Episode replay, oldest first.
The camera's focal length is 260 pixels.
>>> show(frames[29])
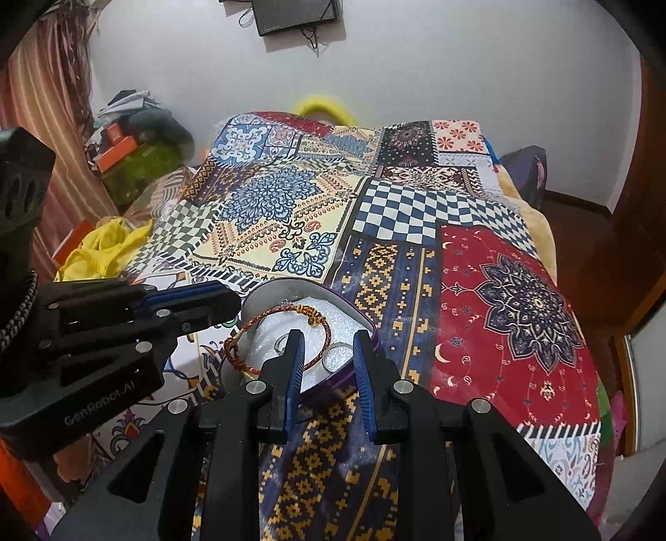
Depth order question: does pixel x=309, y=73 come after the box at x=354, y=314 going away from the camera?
yes

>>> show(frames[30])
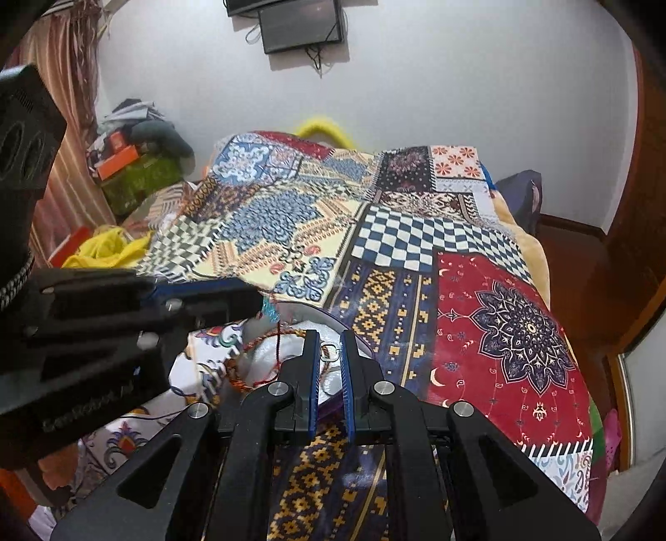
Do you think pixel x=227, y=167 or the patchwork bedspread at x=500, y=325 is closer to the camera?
the patchwork bedspread at x=500, y=325

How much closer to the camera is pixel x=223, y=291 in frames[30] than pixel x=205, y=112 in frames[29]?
1131 millimetres

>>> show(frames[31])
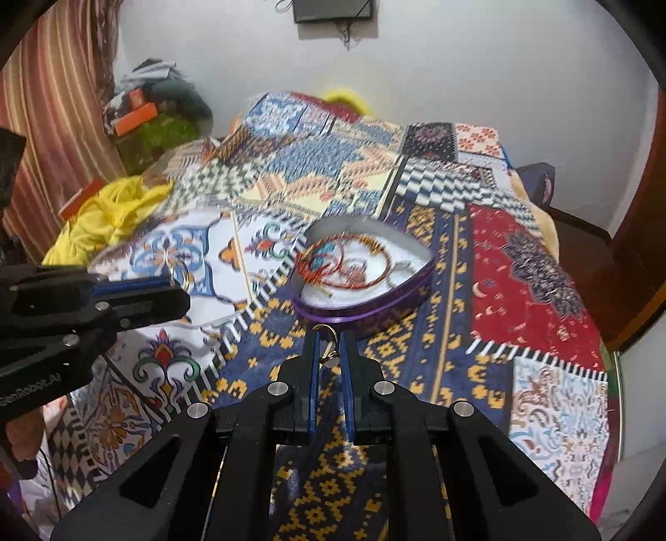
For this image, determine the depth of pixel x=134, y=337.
142 millimetres

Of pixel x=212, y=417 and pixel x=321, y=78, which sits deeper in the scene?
pixel x=321, y=78

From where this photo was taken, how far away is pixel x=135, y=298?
96 millimetres

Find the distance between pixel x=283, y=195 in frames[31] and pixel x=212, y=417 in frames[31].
249 millimetres

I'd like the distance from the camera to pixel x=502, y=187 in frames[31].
435 millimetres

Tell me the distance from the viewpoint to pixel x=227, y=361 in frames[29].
148 millimetres

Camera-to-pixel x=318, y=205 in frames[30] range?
315 millimetres

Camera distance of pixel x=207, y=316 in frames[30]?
96 millimetres

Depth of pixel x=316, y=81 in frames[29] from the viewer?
1032 millimetres

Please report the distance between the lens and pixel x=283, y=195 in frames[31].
275 millimetres

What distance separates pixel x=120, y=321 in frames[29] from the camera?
107 millimetres

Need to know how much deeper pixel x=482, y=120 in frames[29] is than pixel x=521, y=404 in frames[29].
843 millimetres

